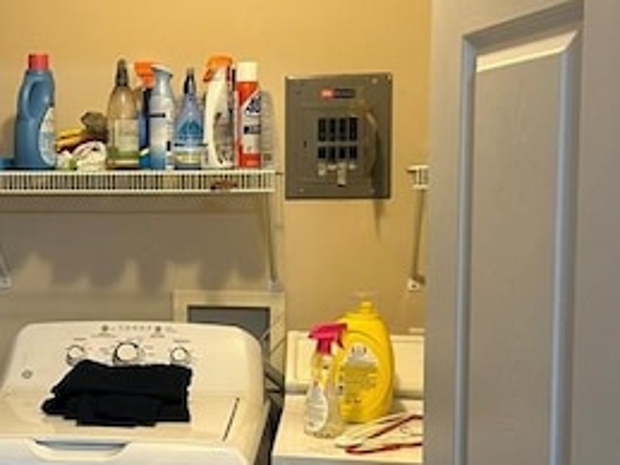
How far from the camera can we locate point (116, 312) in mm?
2704

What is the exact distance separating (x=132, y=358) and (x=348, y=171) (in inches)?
28.5

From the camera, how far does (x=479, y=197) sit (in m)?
1.20

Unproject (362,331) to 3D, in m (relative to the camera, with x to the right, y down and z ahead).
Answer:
(0.11, 0.21, 2.24)

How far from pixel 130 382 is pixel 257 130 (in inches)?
27.0

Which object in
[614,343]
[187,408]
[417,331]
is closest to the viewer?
[614,343]

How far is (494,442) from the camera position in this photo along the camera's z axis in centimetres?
115

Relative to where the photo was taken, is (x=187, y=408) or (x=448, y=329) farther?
(x=187, y=408)

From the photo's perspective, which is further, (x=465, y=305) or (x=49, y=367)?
(x=49, y=367)

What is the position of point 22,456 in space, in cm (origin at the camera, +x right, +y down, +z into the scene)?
(-56, 44, 194)

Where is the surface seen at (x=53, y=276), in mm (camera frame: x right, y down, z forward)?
(-682, 118, 2692)

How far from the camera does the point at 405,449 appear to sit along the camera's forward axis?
2.01 meters

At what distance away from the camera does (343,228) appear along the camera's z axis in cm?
267

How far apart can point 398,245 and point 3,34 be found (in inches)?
46.1

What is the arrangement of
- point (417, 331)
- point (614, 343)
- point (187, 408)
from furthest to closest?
1. point (417, 331)
2. point (187, 408)
3. point (614, 343)

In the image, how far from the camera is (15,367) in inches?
94.8

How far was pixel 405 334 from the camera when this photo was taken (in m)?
2.60

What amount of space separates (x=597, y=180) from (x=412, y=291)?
1.72m

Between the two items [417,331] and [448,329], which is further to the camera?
[417,331]

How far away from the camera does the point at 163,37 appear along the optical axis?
2.67 meters

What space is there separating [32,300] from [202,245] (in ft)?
1.59

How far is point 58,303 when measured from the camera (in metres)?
2.70

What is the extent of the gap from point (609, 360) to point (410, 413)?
1.39 m
